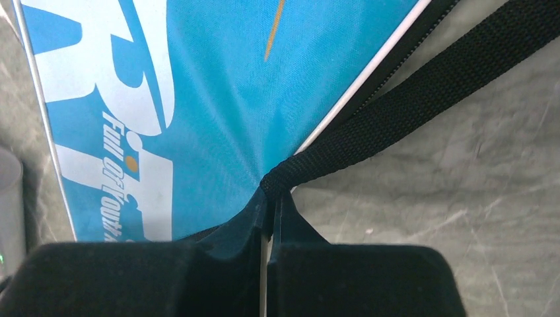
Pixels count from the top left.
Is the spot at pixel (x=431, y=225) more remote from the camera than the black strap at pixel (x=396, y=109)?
yes
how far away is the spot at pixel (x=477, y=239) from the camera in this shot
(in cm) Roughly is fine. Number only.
13
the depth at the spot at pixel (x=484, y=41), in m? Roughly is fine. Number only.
0.10
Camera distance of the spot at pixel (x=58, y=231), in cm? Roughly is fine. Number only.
30
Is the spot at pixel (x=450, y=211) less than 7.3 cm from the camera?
no
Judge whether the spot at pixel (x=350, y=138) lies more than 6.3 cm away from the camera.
yes
